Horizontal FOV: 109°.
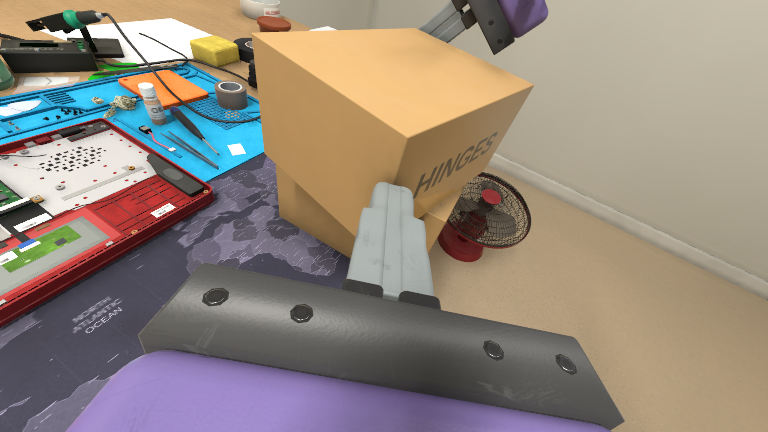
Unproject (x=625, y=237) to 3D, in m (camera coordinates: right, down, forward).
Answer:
(1.546, 0.138, 1.784)

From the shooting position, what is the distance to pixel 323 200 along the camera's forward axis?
20.2 cm

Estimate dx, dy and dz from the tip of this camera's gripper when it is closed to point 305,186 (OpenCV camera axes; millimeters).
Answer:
(-62, -17, 58)

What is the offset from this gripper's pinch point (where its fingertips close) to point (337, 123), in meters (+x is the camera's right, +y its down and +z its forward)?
(-0.028, -0.046, 0.001)

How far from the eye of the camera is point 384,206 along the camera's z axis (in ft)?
0.406

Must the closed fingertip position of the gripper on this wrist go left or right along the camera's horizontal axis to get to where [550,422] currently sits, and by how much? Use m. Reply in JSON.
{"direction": "right", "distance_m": 0.029}

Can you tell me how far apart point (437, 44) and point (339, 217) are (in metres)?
0.181

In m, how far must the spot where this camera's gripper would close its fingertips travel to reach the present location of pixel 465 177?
0.124

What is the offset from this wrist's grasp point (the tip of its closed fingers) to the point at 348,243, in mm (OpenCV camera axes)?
(-42, 36, 156)

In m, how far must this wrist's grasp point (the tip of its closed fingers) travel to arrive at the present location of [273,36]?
0.131

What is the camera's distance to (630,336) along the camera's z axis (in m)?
1.265

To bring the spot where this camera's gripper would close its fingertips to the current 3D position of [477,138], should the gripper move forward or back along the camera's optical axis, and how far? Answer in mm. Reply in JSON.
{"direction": "forward", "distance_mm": 51}

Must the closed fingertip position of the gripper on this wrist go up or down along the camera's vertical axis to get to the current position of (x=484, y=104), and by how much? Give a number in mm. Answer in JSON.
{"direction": "up", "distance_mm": 64}

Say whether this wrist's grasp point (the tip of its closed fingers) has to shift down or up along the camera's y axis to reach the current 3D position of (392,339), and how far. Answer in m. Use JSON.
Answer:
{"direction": "down", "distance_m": 0.031}

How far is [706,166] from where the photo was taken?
1.468 meters

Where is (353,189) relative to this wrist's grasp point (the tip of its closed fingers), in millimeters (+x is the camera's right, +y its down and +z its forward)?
(-21, -11, 18)

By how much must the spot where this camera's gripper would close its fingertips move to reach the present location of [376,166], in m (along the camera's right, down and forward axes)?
(-0.006, -0.021, -0.005)

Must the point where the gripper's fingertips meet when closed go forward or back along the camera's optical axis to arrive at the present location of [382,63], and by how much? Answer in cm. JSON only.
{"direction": "forward", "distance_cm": 3.1}

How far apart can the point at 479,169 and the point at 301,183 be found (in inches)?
6.63

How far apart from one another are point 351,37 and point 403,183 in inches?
5.20
